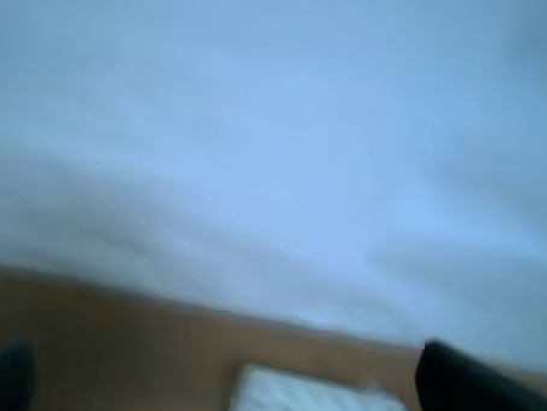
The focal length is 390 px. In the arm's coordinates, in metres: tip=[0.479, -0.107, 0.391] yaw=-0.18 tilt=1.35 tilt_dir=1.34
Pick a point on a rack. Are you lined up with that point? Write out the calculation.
Rack: at (321, 406)
Where the gripper would land, going straight down: below the picture
Offset right in the picture ≈ 0.161 m
Offset up in the picture ≈ 0.145 m
Picture right, in the arm's axes = (cos(yaw), sin(yaw)) = (cos(-0.18), sin(-0.18)) = (0.984, -0.179)
Picture up, in the arm's axes = (-sin(yaw), cos(yaw)) = (0.179, 0.984)
Move = offset right × picture right + offset up × picture up = 0.161 × (0.984, -0.179) + 0.145 × (0.179, 0.984) = (0.184, 0.114) m
Target = tip + move = (0.479, -0.107) + (0.184, 0.114) = (0.663, 0.007) m
Length of the move = √(0.184² + 0.114²) = 0.216 m
Lined up (within 0.02 m)? 0.216 ≥ 0.02, so no
